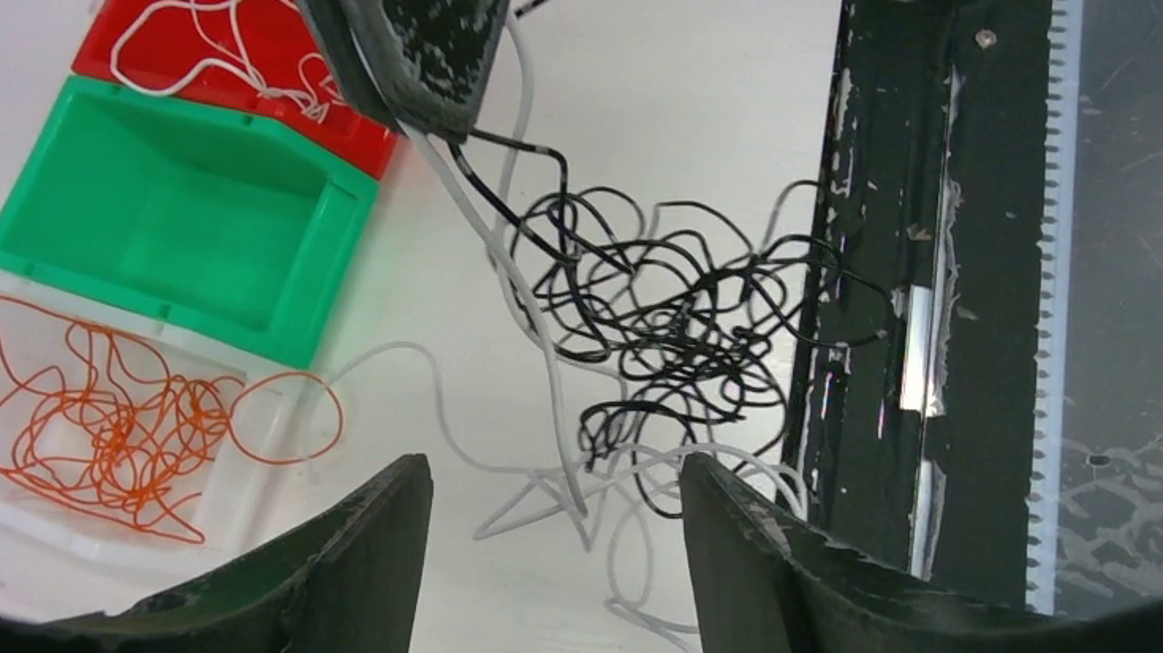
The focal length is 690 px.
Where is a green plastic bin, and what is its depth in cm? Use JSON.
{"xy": [181, 214], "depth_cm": 44.9}
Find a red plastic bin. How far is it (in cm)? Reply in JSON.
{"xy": [163, 51], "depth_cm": 41.5}
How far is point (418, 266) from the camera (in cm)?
41.9
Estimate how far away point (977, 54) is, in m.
0.40
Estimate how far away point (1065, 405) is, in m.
0.35
